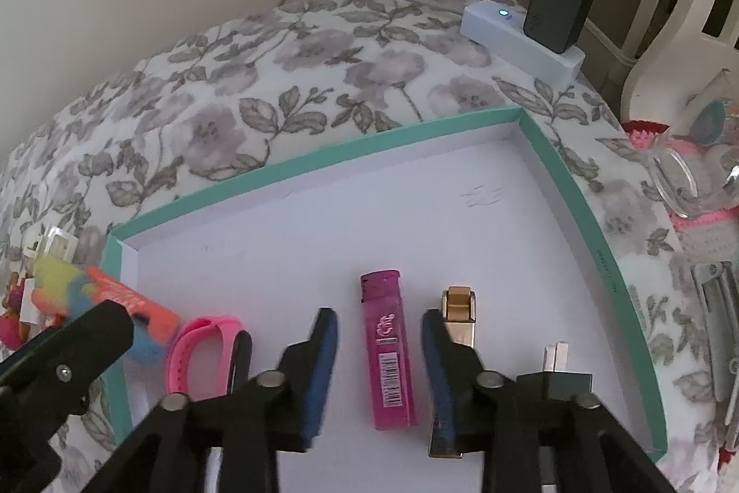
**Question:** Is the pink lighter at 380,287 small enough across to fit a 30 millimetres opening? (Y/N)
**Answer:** Y

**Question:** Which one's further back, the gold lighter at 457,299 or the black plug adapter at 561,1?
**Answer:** black plug adapter

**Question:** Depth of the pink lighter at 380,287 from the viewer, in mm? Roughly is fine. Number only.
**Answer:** 163

